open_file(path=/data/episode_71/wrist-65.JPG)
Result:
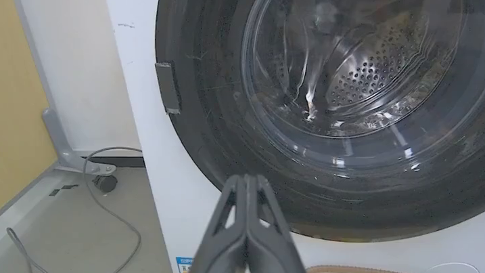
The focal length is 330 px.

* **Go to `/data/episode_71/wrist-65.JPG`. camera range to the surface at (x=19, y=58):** 96.5 cm
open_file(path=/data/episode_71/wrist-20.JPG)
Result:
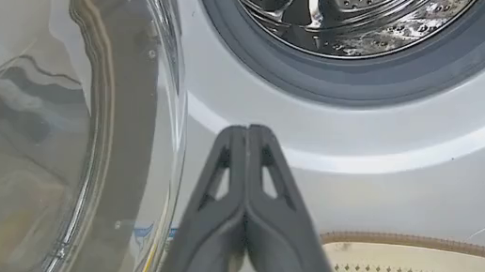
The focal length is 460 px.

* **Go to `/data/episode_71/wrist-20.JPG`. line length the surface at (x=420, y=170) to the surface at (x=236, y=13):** 27.7 cm
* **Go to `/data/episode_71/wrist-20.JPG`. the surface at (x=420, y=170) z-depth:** 52.6 cm
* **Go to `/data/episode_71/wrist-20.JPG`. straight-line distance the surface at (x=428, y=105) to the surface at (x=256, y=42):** 19.9 cm
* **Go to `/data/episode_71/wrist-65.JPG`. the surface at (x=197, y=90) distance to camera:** 41.8 cm
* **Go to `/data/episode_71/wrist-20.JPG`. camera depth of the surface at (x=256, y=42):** 46.2 cm
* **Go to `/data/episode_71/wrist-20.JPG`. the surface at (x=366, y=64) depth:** 49.8 cm
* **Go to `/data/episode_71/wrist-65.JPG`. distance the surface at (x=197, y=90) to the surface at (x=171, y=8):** 9.6 cm
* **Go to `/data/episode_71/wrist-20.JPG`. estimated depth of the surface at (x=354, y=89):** 49.0 cm
